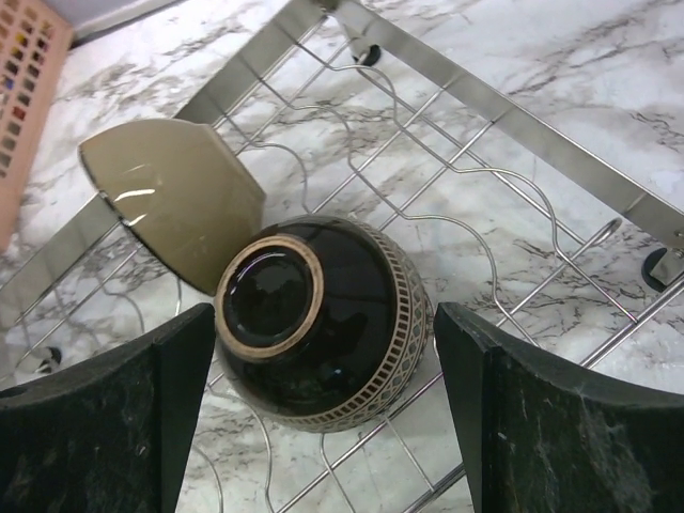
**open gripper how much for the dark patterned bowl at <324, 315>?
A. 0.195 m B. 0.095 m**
B.

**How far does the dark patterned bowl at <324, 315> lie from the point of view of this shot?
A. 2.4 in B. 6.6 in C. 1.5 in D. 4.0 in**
B.

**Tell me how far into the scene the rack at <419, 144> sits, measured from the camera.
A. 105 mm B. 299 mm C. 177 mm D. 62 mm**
B.

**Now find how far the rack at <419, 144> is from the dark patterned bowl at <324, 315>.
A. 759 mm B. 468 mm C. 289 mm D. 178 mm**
D.

